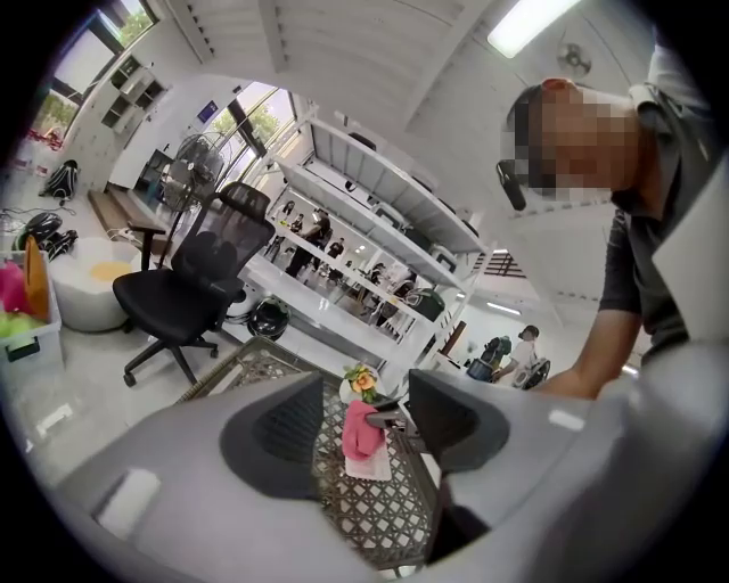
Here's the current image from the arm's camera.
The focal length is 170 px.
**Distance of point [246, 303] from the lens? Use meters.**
1.195

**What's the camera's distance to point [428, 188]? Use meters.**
1.348

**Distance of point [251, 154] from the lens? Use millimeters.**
3830

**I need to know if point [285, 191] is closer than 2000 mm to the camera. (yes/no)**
Yes.

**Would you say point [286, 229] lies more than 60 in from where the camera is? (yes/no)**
No.

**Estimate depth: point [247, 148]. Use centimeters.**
353.7

